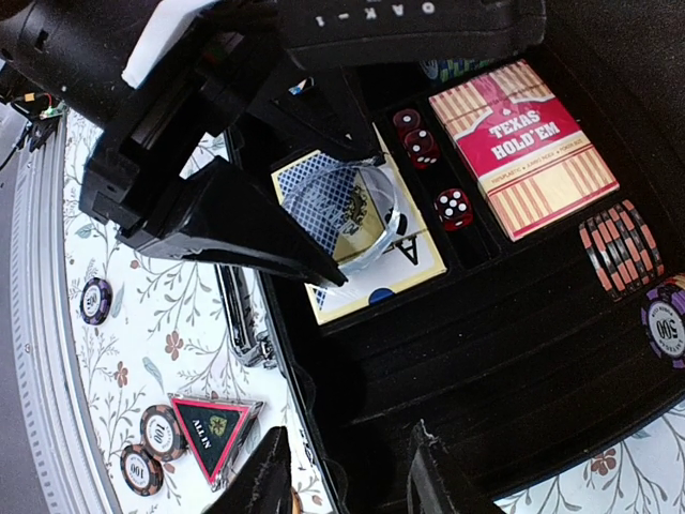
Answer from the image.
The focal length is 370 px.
Q1. What depth does the camera see pixel column 595, row 222 at (m)?
A1. about 0.133 m

Q2. Please report the distance between the lens and pixel column 119, row 184. [m]
A2. about 0.077 m

Q3. Estimate the real-world distance between pixel column 376, row 386 and pixel column 568, row 358. [m]
A3. about 0.095 m

